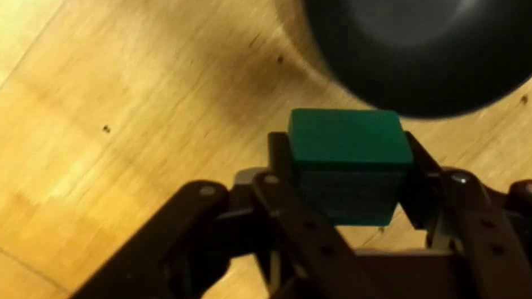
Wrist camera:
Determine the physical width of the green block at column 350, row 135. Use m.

0.04 meters

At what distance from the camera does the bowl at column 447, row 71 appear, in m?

0.34 meters

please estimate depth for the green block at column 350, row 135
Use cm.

15 centimeters

